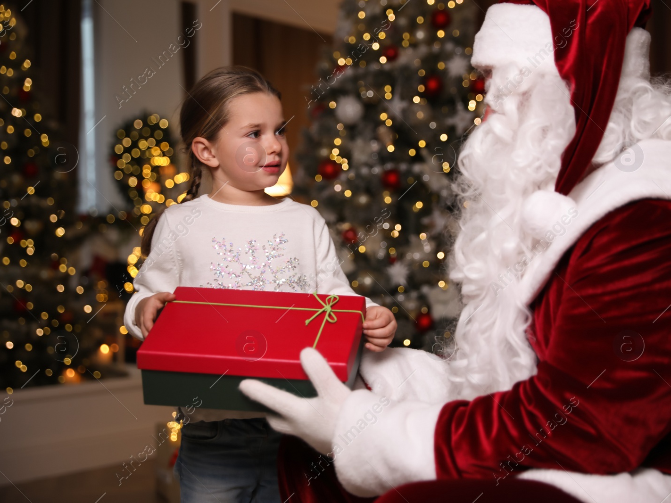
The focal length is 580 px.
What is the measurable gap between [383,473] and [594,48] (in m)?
0.90

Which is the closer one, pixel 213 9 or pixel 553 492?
pixel 553 492

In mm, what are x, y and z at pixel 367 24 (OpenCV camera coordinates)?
(199, -1405, 3560)

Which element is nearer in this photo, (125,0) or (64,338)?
(64,338)

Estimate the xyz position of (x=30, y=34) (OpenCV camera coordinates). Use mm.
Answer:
(-2572, -1829, 4898)

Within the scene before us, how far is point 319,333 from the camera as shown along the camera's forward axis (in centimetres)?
113

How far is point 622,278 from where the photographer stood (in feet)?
3.19

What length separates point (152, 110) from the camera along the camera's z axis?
5.71 meters

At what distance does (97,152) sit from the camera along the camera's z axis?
18.6ft

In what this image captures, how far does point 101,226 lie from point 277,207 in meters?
3.60

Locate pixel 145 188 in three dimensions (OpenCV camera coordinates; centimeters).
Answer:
(-178, -59, 543)

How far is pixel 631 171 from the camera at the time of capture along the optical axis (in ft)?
3.47

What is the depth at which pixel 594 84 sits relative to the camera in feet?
3.69

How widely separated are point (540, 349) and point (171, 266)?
0.87 m

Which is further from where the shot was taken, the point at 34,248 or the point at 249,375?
the point at 34,248

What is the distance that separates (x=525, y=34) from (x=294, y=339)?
2.59 ft

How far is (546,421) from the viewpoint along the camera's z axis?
950 millimetres

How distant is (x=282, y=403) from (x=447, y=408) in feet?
1.00

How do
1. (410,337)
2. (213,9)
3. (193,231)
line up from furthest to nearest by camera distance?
1. (213,9)
2. (410,337)
3. (193,231)

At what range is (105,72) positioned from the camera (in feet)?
18.5

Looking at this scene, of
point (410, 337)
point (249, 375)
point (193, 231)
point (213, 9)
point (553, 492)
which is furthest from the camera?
point (213, 9)

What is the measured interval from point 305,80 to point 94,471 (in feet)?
15.0

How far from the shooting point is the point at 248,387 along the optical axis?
109 centimetres
